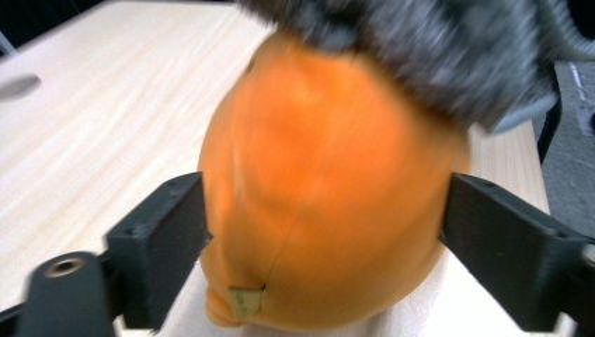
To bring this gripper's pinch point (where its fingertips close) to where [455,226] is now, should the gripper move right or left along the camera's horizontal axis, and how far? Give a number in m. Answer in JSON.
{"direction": "right", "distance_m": 0.038}

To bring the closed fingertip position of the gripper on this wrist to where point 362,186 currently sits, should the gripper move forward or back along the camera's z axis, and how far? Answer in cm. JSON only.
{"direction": "back", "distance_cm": 2.3}

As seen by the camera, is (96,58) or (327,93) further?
(96,58)

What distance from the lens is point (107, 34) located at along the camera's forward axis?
41.7cm

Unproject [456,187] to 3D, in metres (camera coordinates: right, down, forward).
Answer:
(0.047, 0.006, 0.090)

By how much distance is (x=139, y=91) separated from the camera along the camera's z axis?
31.5 cm

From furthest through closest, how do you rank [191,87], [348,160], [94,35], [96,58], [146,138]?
[94,35], [96,58], [191,87], [146,138], [348,160]

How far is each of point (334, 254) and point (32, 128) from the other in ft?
1.106

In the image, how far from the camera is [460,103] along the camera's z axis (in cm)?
8.5

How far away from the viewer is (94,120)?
0.949 ft

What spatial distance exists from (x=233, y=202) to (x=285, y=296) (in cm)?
3.9

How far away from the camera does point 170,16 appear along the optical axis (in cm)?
43.8

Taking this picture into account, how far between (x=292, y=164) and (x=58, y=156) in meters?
0.266

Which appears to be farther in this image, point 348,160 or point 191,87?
point 191,87

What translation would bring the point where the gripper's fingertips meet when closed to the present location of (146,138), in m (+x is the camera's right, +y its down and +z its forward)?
(-0.141, -0.034, 0.152)

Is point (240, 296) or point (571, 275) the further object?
point (240, 296)

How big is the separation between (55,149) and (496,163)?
359 mm

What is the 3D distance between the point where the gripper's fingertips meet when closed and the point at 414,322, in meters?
0.095

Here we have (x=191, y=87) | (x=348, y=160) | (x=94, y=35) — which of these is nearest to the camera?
(x=348, y=160)

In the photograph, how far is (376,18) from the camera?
8.3cm

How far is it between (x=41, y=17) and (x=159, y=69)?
160.0 cm

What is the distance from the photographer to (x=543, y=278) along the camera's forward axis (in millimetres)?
63

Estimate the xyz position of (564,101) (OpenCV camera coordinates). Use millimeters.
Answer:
(1072, -269, 1213)

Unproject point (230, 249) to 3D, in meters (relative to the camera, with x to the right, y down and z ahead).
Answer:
(-0.019, 0.023, 0.089)

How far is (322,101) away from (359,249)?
0.153 ft

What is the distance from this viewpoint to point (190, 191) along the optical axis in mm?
82

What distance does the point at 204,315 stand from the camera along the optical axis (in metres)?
0.164
